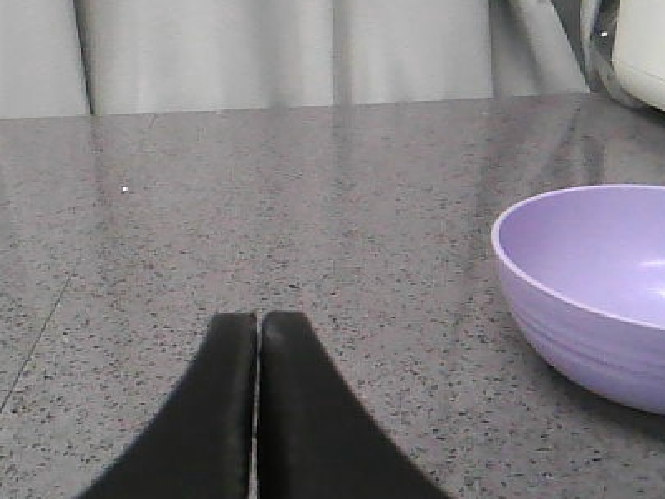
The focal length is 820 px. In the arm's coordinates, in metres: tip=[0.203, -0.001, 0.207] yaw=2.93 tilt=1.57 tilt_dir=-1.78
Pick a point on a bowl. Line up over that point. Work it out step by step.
Bowl: pixel (652, 294)
Going straight down, the gripper lands: below the picture
Error right in the picture ~ 0.178 m
Error up in the picture ~ 0.216 m
Picture right, in the arm's axes = (cos(yaw), sin(yaw)) = (cos(2.93), sin(2.93)) = (-0.978, 0.210)
Picture up, in the arm's axes = (-sin(yaw), cos(yaw)) = (-0.210, -0.978)
Move = error right * picture right + error up * picture up = 0.178 * (-0.978, 0.210) + 0.216 * (-0.210, -0.978) = (-0.219, -0.174) m
Goal = tip + move = (0.203, -0.001) + (-0.219, -0.174) = (-0.016, -0.175) m
Length of the move = sqrt((-0.219)**2 + (-0.174)**2) = 0.280 m
Lined up before the move (within 0.02 m)? 0.280 >= 0.02, so no
